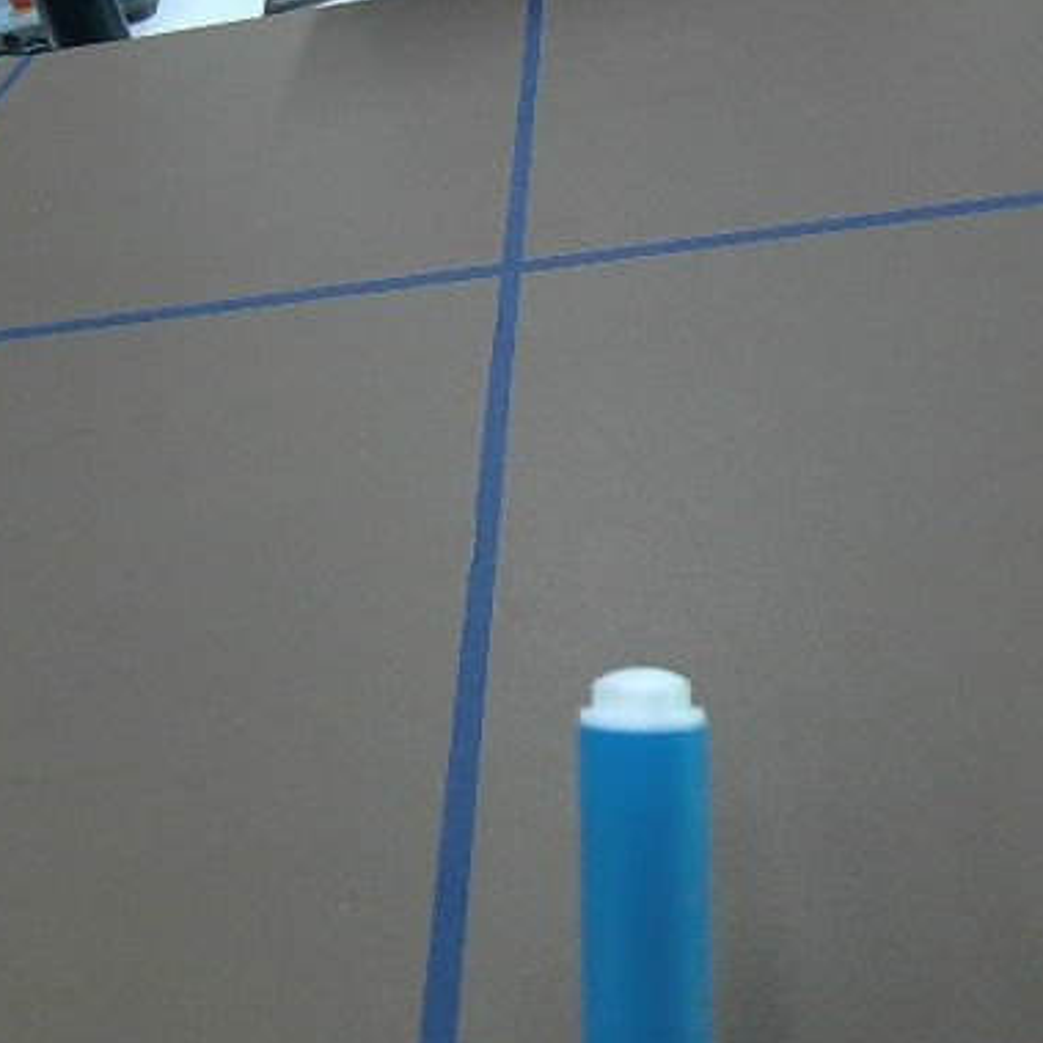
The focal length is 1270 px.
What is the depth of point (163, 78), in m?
0.841
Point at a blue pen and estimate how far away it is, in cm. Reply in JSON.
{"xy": [642, 736], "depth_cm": 17.7}
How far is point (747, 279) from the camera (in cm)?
57.5
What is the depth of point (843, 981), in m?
0.325
